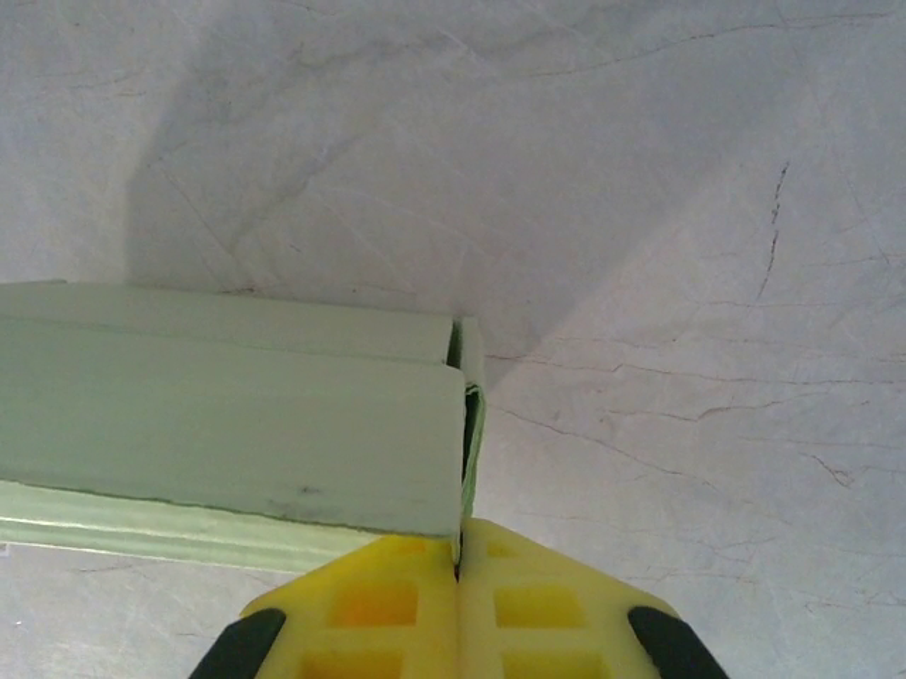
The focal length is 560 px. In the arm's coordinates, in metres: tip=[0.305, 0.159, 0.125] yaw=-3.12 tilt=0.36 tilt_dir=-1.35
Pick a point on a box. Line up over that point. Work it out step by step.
Box: at (241, 425)
Spot straight below the gripper: (476, 403)
Error right in the image ≈ -0.035 m
Error up in the image ≈ 0.022 m (measured in the arm's xy plane; from this camera angle, the point appears below the landing spot)
Image right, in the arm's axes = (cos(yaw), sin(yaw)) = (cos(-3.12), sin(-3.12)) = (-1.000, -0.022)
Image up, in the arm's axes = (-sin(yaw), cos(yaw)) = (0.022, -1.000)
Move = error right × image right + error up × image up = -0.035 × (-1.000, -0.022) + 0.022 × (0.022, -1.000) = (0.035, -0.021) m
New position = tip + move = (0.305, 0.159) + (0.035, -0.021) = (0.340, 0.138) m
Distance to move = √(0.035² + (-0.021)²) = 0.041 m
Already lined up (within 0.02 m)? 0.041 ≥ 0.02, so no
